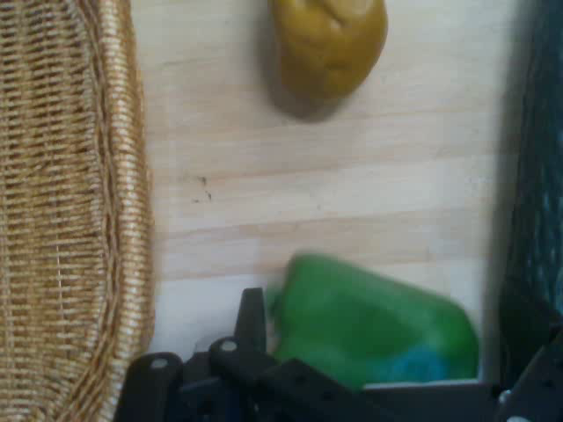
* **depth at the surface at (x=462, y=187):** 263 mm
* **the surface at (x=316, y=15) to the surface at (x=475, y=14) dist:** 104 mm
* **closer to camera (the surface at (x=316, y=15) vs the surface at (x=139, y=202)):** The surface at (x=316, y=15)
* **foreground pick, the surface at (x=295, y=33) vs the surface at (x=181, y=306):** The surface at (x=295, y=33)
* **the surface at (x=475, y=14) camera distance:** 270 mm
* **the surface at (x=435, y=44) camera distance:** 271 mm
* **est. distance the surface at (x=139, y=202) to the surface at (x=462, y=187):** 156 mm
